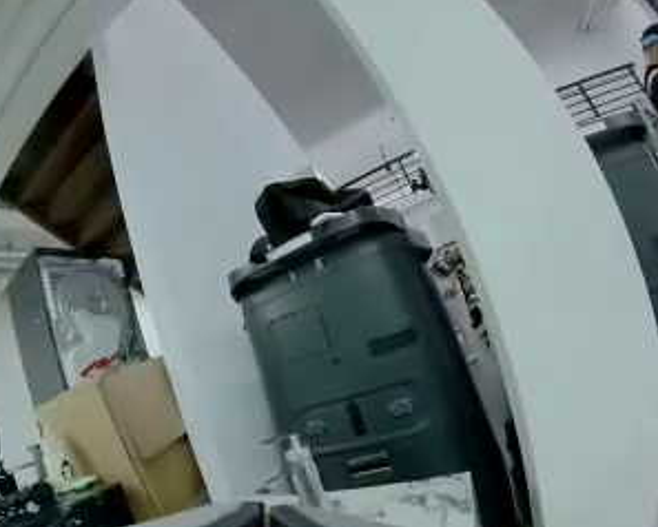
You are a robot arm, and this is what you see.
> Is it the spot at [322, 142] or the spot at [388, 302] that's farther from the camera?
The spot at [322, 142] is the farther one.
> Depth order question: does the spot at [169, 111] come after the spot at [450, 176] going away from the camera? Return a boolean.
True
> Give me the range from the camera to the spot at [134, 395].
78.8 centimetres.
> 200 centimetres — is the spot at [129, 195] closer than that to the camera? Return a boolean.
True
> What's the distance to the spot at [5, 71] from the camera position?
Around 108.4 centimetres.
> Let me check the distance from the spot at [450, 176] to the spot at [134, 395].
Roughly 91.7 centimetres in a straight line.
